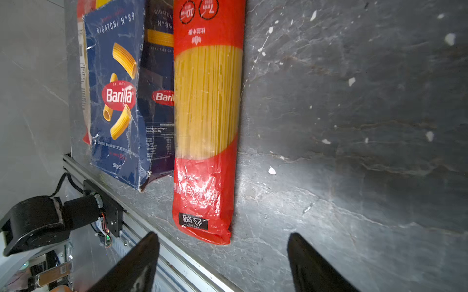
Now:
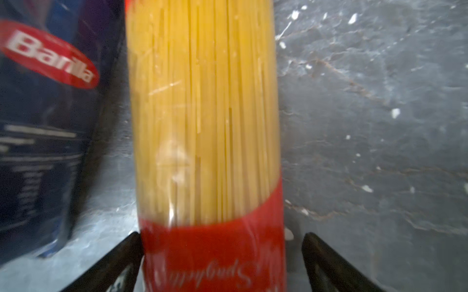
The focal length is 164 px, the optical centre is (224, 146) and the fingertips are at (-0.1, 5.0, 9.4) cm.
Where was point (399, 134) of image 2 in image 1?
[354, 98]
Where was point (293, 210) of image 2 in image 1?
[275, 157]
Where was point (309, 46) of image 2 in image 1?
[281, 49]
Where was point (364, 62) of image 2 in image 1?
[323, 47]
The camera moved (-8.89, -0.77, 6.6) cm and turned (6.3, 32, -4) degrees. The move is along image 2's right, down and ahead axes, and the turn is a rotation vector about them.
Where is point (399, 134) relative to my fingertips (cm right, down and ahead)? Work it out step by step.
Same point in image 1: (354, 98)
Lens distortion: small
Corrected for the turn = (354, 98) rotated by (-6.3, -32, 4) degrees = (243, 130)
Parallax in x = 243 − 399 = -156 px
Pixels from centre = 243 − 224 = 19 px
Depth = (focal length × move right − pixels from centre × move ahead) ÷ parallax = (164 × (-8.89) − 19 × 6.6) ÷ (-156) = (-1457.96 − 125.4) ÷ (-156) = -1583.36 ÷ (-156) = 10.1 cm
Right of the camera = (x − centre x) × depth ÷ focal length = (399 − 224) × 10.1 ÷ 164 = 10.8 cm
Down from the camera = (y − centre y) × depth ÷ focal length = (134 − 146) × 10.1 ÷ 164 = -0.7 cm
From the fingertips = (right, down, depth) − fingertips = (10.8, -0.7, 10.1) − (-0.1, 5.0, 9.4) = (10.9, -5.7, 0.7) cm
Between the fingers? no
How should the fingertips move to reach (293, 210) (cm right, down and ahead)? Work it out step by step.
Same point in image 1: (275, 157)
Lens distortion: small
Corrected for the turn = (275, 157) rotated by (-6.3, -32, 4) degrees = (179, 176)
Parallax in x = 179 − 293 = -114 px
Pixels from centre = 179 − 224 = -45 px
Depth = (focal length × move right − pixels from centre × move ahead) ÷ parallax = (164 × (-8.89) − (-45) × 6.6) ÷ (-114) = (-1457.96 − (-297)) ÷ (-114) = -1160.96 ÷ (-114) = 10.2 cm
Right of the camera ≈ 4.3 cm
Down from the camera ≈ 3.8 cm
From the fingertips = (right, down, depth) − fingertips = (4.3, 3.8, 10.2) − (-0.1, 5.0, 9.4) = (4.4, -1.2, 0.8) cm
Between the fingers? maybe
